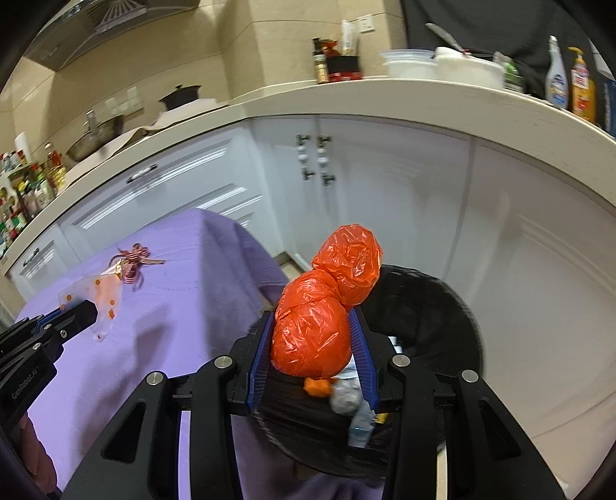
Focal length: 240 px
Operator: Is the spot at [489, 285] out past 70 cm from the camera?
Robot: nope
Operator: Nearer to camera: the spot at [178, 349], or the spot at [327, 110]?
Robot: the spot at [178, 349]
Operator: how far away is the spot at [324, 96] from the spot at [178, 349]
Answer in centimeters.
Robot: about 44.6 cm
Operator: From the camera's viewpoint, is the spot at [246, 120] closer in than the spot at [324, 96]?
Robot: nope
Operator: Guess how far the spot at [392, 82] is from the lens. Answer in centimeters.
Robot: about 23.7 cm
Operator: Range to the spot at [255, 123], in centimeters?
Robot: about 70.6 cm
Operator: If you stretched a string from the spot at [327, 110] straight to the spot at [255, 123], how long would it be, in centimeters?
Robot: about 44.0 cm
